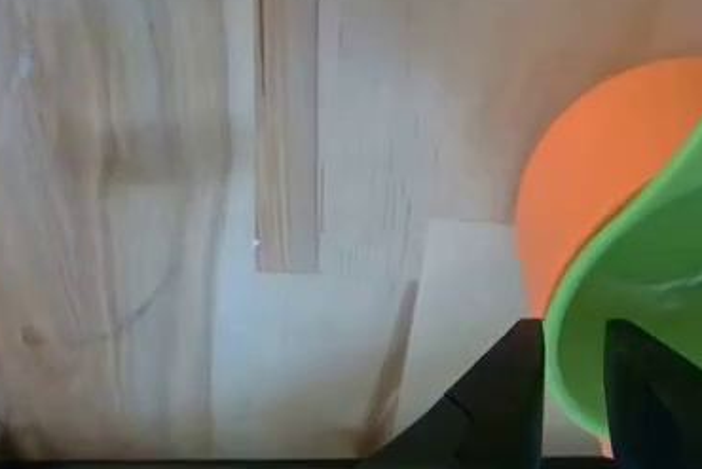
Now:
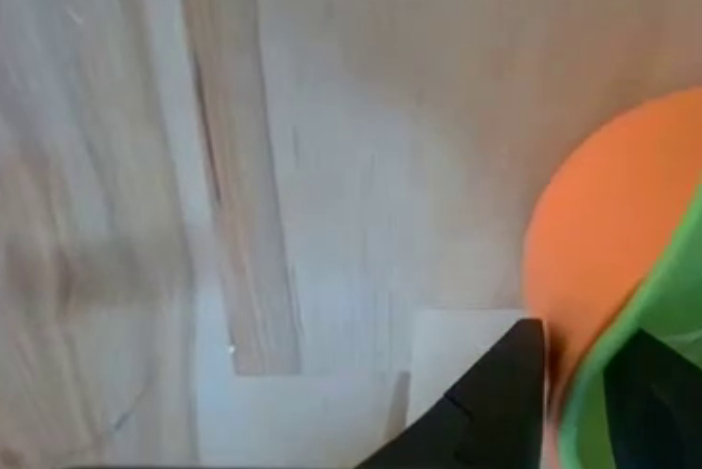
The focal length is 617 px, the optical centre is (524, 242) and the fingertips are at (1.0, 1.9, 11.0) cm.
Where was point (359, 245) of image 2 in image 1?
[385, 148]
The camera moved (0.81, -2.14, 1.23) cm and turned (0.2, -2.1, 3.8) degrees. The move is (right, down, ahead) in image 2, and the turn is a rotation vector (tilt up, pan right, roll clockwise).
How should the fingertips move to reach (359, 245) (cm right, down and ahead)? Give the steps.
Same point in image 1: (385, 148)
Lens distortion: small
Without the rotation = (385, 148) rotated by (-0.2, 2.1, -3.8) degrees = (403, 160)
Parallax in y = 160 - 245 = -85 px
Pixels from centre = 160 - 242 = -82 px
Depth = (focal length * move down - pixels from centre * move ahead) / parallax = (617 * (-2.14) - (-82) * 1.23) / (-85) = (-1320.38 - (-100.86)) / (-85) = -1219.52 / (-85) = 14.3 cm
Right of the camera = (x - centre x) * depth / focal length = (359 - 524) * 14.3 / 617 = -3.8 cm
Down from the camera = (y - centre y) * depth / focal length = (245 - 242) * 14.3 / 617 = 0.1 cm
From the fingertips = (right, down, depth) - fingertips = (-3.8, 0.1, 14.3) - (1.0, 1.9, 11.0) = (-4.8, -1.8, 3.3) cm
Between the fingers? no
